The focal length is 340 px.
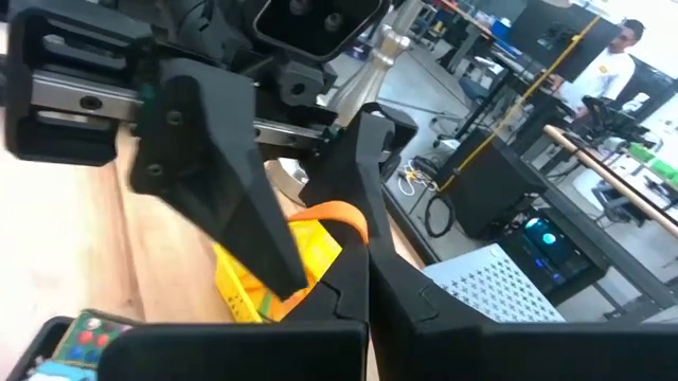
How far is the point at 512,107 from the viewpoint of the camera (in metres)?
3.09

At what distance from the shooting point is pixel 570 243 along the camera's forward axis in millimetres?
2023

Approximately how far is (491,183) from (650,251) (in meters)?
1.42

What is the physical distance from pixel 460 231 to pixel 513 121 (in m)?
1.19

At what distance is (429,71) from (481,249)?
5.34 metres

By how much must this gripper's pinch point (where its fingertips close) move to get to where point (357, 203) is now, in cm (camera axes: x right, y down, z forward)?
(-0.1, -1.4, 3.5)

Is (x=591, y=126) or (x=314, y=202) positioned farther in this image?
(x=591, y=126)

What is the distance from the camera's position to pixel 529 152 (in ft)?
8.69

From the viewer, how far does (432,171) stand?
2.70 metres

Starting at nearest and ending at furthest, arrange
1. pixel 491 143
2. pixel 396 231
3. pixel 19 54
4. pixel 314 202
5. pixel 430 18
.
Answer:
pixel 19 54 < pixel 314 202 < pixel 396 231 < pixel 491 143 < pixel 430 18

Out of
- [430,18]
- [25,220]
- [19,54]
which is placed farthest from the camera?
[430,18]

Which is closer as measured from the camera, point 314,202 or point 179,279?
point 314,202

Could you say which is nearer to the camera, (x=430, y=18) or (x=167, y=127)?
(x=167, y=127)

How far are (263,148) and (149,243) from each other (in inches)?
9.44

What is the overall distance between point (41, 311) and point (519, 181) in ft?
7.59

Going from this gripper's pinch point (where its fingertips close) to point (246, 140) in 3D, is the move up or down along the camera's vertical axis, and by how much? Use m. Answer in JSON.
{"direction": "up", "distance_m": 0.036}

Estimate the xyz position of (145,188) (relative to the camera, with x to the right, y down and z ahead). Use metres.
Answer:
(-0.073, -0.002, 0.130)

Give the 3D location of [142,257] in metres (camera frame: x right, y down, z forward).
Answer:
(-0.185, 0.062, 0.327)

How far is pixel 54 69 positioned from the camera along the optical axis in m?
0.11

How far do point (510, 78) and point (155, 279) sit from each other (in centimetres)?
346.4

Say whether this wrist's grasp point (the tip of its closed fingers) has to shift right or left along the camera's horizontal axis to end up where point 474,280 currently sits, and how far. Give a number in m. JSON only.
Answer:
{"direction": "right", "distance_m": 0.119}

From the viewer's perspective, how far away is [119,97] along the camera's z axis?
11.6cm

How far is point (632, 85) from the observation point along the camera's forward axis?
2.66 meters

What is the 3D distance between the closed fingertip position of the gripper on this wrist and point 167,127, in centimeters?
7.9

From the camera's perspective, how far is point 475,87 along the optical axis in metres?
3.65

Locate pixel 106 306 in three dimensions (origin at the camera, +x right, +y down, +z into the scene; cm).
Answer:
(-19.1, 9.4, 28.3)

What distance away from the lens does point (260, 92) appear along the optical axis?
0.512 feet
